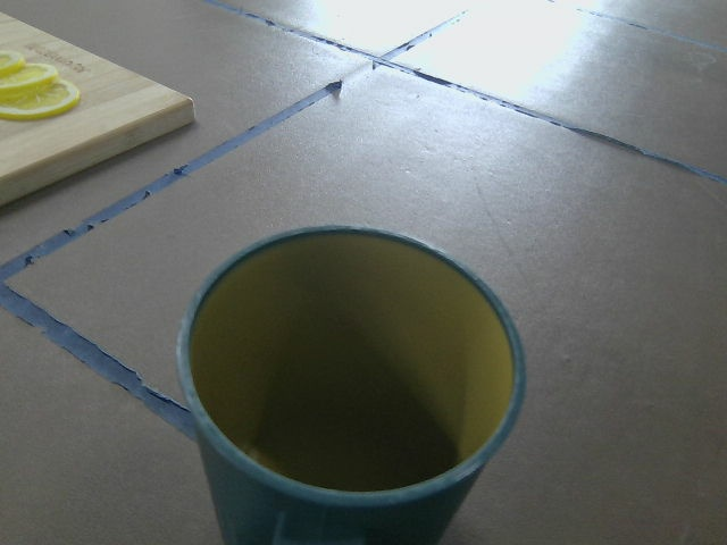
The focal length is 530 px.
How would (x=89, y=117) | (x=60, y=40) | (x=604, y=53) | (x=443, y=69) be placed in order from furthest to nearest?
(x=604, y=53)
(x=443, y=69)
(x=60, y=40)
(x=89, y=117)

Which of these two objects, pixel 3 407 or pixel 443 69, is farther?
pixel 443 69

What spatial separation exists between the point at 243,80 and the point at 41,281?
0.260 metres

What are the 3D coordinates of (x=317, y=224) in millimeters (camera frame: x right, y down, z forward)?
(-28, -30, 313)

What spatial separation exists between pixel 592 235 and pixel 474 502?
20.6 cm

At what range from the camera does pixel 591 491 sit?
208mm

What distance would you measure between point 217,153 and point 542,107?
11.68 inches

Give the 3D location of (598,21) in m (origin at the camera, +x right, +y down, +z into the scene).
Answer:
(0.321, -0.350, 0.723)

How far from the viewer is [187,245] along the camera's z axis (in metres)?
0.285

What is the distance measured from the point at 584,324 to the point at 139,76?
0.352 metres

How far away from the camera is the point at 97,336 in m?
0.235

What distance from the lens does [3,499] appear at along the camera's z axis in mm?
180

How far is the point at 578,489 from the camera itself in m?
0.208

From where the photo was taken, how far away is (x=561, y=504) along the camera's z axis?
20.2 centimetres

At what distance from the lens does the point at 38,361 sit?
8.72 inches

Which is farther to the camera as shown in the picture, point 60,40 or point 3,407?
point 60,40

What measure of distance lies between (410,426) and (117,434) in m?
0.112

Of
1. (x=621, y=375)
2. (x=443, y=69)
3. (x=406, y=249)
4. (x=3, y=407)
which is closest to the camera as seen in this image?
(x=406, y=249)

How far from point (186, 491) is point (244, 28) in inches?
18.92

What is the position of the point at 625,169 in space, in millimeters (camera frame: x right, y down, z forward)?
(203, -82, 411)

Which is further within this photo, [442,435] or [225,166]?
[225,166]

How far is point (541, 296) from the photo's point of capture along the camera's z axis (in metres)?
0.288

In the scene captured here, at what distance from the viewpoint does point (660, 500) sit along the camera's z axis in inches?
8.20
